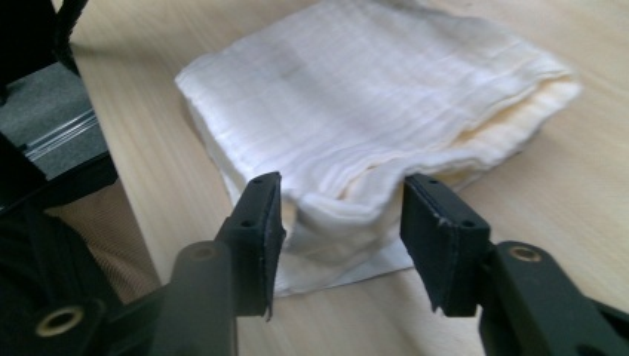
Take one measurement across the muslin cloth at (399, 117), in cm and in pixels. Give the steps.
Actual size ~ 14.9 cm
Opposite edges: (231, 195), (543, 52)
Size in the image = sqrt((543 - 231)**2 + (195 - 52)**2) = 343 px
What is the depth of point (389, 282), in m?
0.13
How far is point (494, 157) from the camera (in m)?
0.12
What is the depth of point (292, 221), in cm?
10.5
